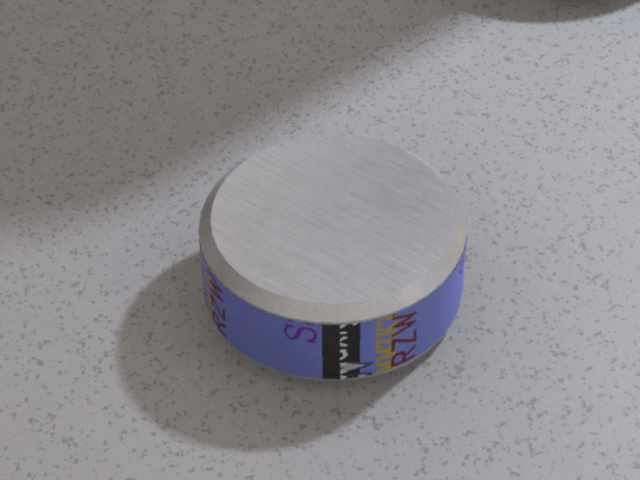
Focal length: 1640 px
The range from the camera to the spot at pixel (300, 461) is 0.493 m.
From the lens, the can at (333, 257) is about 0.505 m away.
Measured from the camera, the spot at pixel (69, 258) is 0.555 m away.
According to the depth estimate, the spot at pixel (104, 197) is 0.576 m from the camera.
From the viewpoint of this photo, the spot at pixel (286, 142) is 0.543 m away.
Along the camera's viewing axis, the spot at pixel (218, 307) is 0.515 m out.
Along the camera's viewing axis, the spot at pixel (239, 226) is 0.515 m out.
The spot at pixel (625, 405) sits 0.507 m from the camera.
